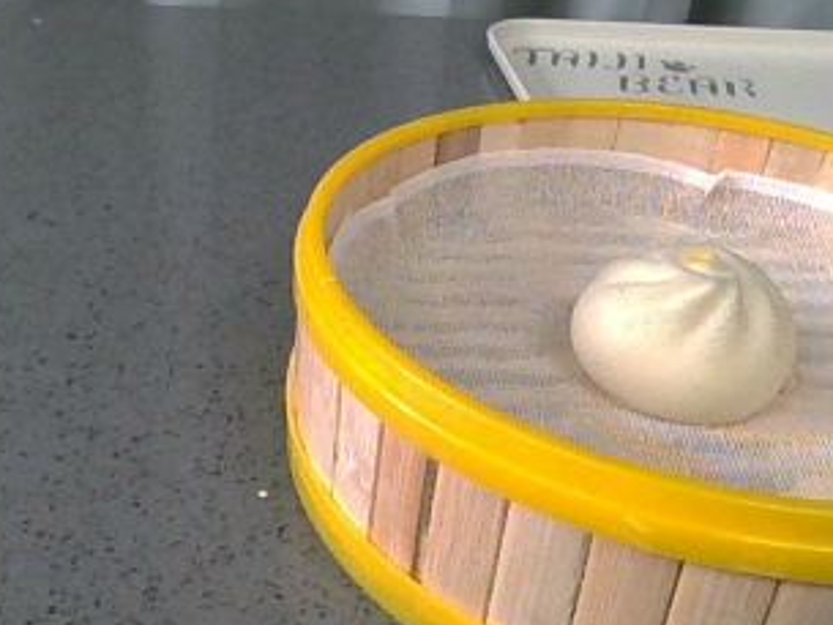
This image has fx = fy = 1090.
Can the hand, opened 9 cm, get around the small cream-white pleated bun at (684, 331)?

yes

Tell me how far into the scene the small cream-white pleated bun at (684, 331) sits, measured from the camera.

27.8 cm

